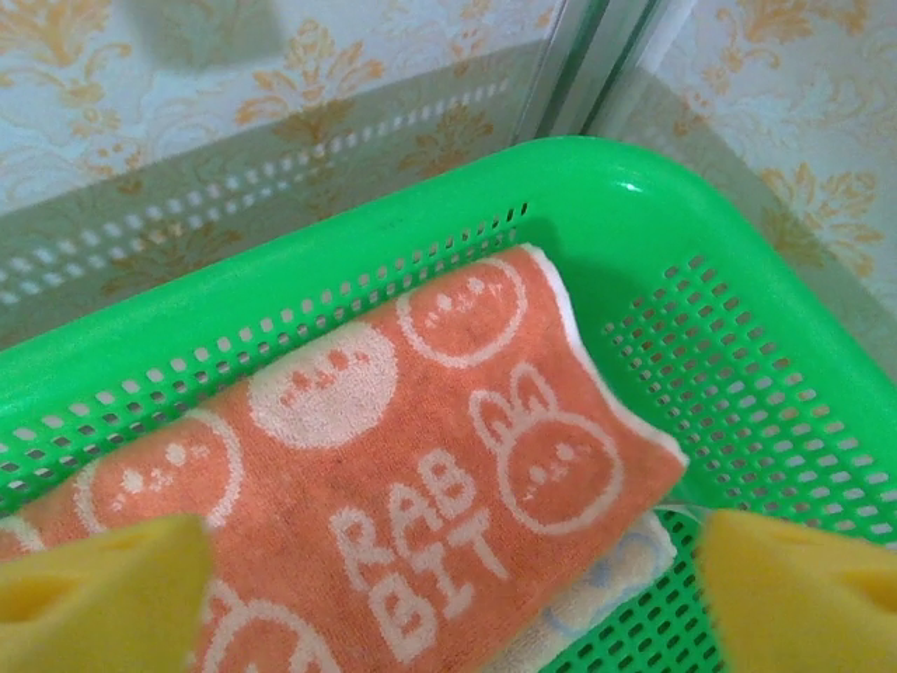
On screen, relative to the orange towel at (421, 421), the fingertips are lower.
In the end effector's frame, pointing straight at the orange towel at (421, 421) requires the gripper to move down.
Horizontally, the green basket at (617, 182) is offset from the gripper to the right.
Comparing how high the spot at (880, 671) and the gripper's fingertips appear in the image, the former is lower.
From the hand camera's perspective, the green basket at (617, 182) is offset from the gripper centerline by 1.2 inches up.
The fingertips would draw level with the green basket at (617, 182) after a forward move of 5.9 inches.
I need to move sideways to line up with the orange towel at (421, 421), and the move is 0.5 inches to the left.
